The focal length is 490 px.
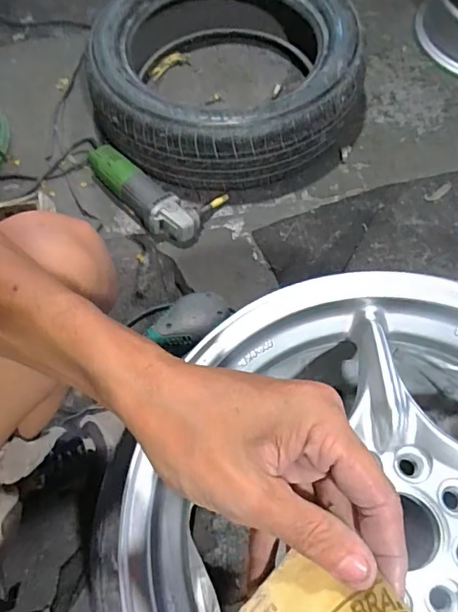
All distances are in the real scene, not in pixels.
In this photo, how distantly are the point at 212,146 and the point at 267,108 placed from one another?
0.361 feet

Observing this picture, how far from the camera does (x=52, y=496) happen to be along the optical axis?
63.9cm

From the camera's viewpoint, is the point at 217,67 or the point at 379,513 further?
the point at 217,67

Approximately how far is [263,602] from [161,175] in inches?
31.31

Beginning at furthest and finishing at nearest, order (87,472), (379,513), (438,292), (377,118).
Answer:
(377,118), (87,472), (438,292), (379,513)

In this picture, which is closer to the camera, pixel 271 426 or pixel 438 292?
pixel 271 426

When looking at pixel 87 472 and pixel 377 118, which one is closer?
pixel 87 472

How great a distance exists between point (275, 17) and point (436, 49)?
354 mm

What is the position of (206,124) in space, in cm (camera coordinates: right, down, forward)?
(-3.9, -29.6, 80.0)

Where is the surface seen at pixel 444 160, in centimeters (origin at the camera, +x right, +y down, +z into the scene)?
(40.3, -27.5, 94.6)

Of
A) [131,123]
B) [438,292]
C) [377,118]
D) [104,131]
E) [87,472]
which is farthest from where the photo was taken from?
[377,118]

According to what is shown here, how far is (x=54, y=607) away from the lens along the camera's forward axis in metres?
0.60

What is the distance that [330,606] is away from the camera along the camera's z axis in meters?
0.21

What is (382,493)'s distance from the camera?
204mm

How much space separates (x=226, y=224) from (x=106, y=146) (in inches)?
10.84

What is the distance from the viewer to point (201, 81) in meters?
1.10

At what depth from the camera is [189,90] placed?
108.3cm

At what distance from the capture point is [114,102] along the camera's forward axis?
2.749 feet

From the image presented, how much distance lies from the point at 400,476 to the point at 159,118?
660 millimetres

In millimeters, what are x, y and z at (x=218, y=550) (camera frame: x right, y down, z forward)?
(-15, 313, 624)

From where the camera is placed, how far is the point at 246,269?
2.798 feet

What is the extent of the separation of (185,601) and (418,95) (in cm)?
102.6

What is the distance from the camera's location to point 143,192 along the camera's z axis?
85.9 centimetres
